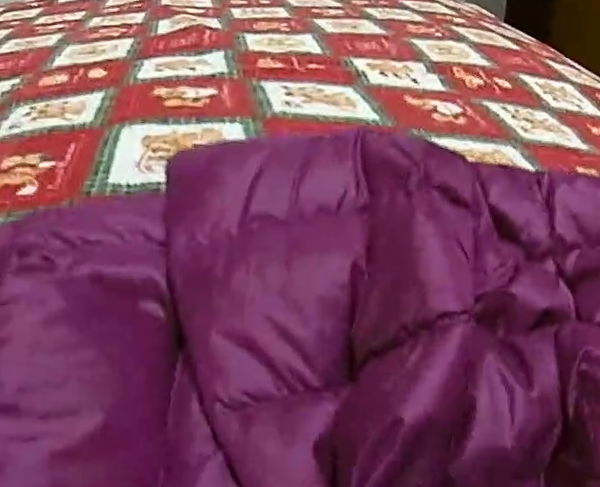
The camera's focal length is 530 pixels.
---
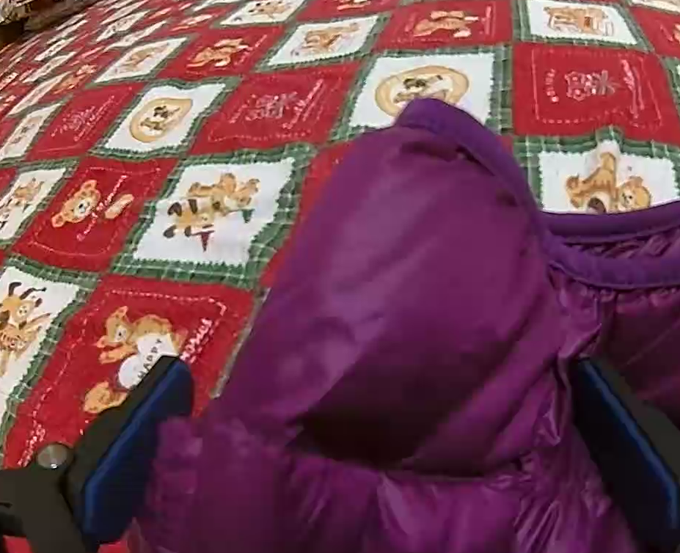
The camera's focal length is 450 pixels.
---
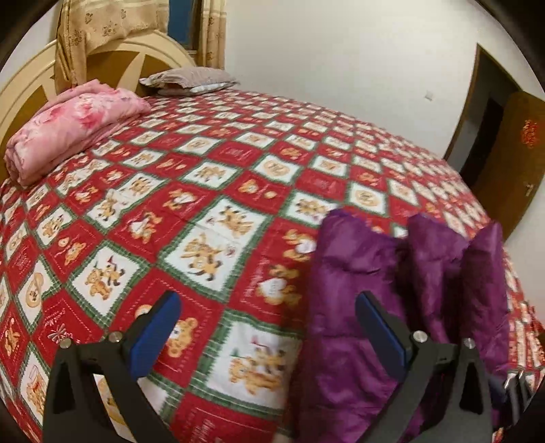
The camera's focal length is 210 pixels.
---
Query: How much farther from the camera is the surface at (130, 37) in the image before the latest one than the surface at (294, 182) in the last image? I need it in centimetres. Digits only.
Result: 7.3
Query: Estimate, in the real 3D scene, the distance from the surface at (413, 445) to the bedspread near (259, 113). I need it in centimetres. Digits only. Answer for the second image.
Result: 23.6
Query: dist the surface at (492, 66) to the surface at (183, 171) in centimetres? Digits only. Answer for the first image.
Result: 48.3
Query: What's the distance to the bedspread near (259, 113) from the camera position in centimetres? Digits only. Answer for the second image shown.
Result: 26.7
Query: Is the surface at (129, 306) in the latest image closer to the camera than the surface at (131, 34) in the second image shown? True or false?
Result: true
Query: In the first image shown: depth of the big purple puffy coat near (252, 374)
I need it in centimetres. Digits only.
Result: 14.5
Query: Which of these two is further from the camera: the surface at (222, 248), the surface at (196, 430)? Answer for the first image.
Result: surface at (222, 248)
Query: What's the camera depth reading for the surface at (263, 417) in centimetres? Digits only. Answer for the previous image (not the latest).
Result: 7.8
